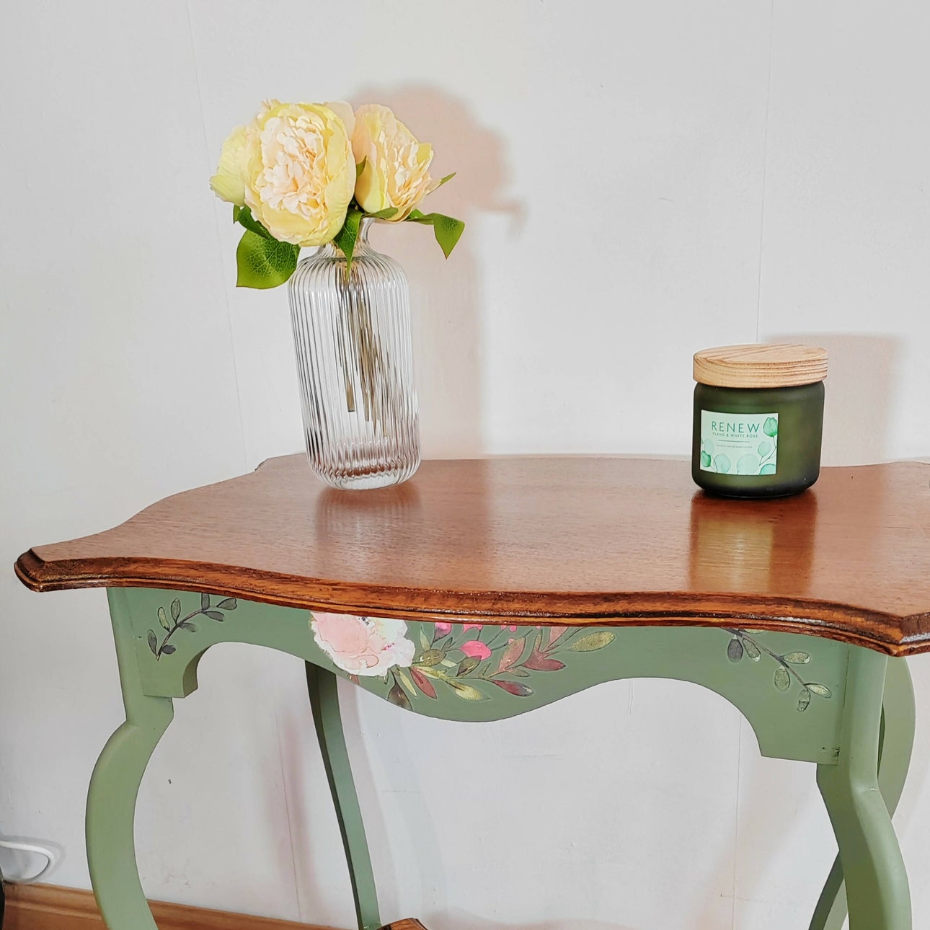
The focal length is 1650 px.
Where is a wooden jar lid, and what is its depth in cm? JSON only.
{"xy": [761, 365], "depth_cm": 110.1}
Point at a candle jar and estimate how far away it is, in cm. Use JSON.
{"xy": [758, 419], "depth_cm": 112.2}
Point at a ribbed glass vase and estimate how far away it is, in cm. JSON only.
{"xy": [355, 367], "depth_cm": 123.2}
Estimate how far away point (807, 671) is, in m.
0.999
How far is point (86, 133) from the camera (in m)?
1.424
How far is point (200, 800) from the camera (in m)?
1.659
